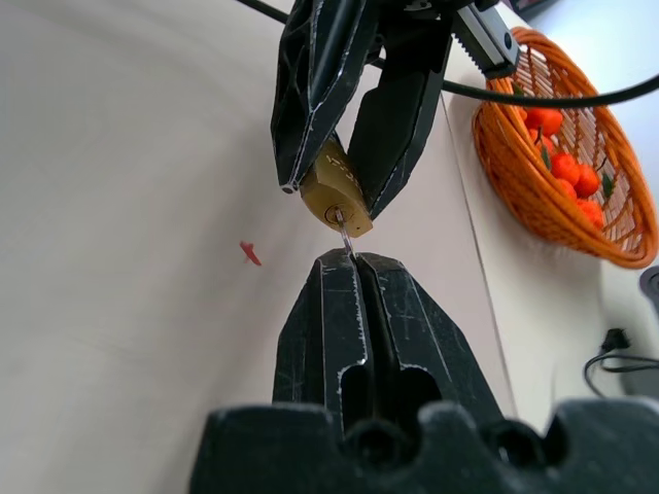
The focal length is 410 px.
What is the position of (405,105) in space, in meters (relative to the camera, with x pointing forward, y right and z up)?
(0.140, 0.026, 0.048)

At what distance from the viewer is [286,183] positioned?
109mm

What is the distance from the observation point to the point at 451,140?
39.8 centimetres

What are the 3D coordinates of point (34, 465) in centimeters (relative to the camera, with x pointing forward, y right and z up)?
(14.0, -10.5, -7.8)

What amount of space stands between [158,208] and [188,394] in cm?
9.1

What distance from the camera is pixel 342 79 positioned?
0.346 ft

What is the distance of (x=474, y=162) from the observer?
40.7 centimetres

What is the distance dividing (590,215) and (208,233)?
39.4 centimetres

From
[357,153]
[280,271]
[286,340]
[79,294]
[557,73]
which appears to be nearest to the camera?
[286,340]

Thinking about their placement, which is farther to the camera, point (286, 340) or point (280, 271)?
point (280, 271)

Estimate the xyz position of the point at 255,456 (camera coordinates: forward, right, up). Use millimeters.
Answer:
(46, -8, -24)

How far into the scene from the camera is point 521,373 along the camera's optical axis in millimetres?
328

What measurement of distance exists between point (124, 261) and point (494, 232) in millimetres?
324

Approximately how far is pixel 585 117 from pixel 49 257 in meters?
0.58

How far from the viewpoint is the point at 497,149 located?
376 millimetres

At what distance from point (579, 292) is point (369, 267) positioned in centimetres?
45.7

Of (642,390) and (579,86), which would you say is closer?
(642,390)

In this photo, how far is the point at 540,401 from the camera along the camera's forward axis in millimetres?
328

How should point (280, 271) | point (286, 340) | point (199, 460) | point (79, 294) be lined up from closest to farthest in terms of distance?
1. point (199, 460)
2. point (286, 340)
3. point (79, 294)
4. point (280, 271)

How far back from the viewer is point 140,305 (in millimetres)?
179

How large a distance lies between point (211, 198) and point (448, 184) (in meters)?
0.23

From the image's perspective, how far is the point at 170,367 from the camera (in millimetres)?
177
